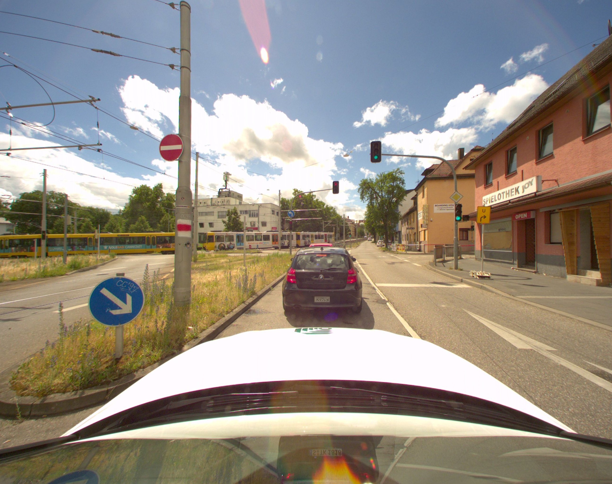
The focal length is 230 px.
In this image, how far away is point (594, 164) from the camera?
7366 mm

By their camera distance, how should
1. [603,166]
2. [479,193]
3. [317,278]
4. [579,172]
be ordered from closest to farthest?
1. [317,278]
2. [603,166]
3. [579,172]
4. [479,193]

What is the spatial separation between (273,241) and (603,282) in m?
41.9

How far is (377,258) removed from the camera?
20151 mm

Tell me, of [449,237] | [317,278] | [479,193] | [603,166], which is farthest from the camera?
[449,237]

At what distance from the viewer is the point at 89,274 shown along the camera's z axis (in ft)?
39.0

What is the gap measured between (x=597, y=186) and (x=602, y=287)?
2884 mm

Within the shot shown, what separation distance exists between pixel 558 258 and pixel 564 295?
4.19m

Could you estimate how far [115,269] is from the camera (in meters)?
13.9

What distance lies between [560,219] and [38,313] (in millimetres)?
15596

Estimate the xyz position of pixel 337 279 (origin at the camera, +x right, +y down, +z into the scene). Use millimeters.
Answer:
(539, 738, 4450)

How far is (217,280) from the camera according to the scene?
305 inches

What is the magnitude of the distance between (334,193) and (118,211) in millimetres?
77923

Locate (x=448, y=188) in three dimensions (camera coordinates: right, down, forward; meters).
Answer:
(15.65, -5.82, 25.89)

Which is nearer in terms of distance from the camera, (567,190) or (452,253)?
(567,190)

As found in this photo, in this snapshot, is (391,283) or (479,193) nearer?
(391,283)

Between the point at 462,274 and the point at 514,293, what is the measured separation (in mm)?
3339

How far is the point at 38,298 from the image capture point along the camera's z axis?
6736 millimetres

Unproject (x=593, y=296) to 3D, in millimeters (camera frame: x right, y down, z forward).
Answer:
(7073, 1385, 5708)

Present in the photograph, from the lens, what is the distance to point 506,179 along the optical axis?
39.3 ft

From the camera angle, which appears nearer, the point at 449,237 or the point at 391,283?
the point at 391,283

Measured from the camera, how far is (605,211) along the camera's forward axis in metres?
6.96

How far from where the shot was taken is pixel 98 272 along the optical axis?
12.3 m
